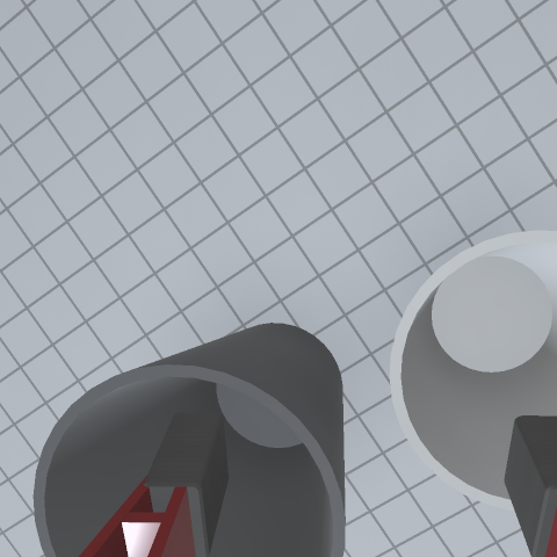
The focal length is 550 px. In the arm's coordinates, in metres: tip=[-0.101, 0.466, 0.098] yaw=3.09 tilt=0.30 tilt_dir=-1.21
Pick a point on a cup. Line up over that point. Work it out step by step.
Cup: at (539, 359)
Going straight down, the gripper lands at: (386, 332)
Offset right in the picture ~ 0.059 m
Offset up in the picture ~ -0.006 m
Picture right, in the arm's axes = (cos(yaw), sin(yaw)) = (cos(3.09), sin(3.09)) = (-0.999, 0.052)
Picture up, in the arm's axes = (-sin(yaw), cos(yaw)) = (-0.052, -0.999)
Move = offset right * picture right + offset up * picture up = 0.059 * (-0.999, 0.052) + (-0.006) * (-0.052, -0.999) = (-0.059, 0.009) m
New position = tip + move = (-0.101, 0.466) + (-0.059, 0.009) = (-0.160, 0.475) m
Length of the move = sqrt((-0.059)**2 + 0.009**2) = 0.060 m
Lined up to begin with (within 0.02 m)? 0.060 >= 0.02, so no
